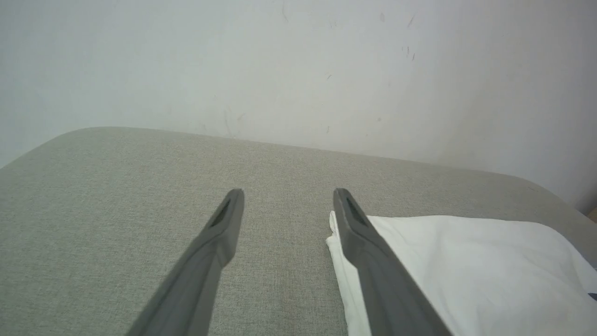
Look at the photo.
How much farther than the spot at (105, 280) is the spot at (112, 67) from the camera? Roughly 32.3 cm.
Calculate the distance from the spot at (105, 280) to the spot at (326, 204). It comes to 23.5 cm.
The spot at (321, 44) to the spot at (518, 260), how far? Best guess: 48.5 cm.
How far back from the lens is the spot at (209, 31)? Depth: 47.3 cm.
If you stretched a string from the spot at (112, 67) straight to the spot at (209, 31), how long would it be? I get 24.7 cm.
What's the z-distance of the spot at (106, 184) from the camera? It's 28.2 cm away.
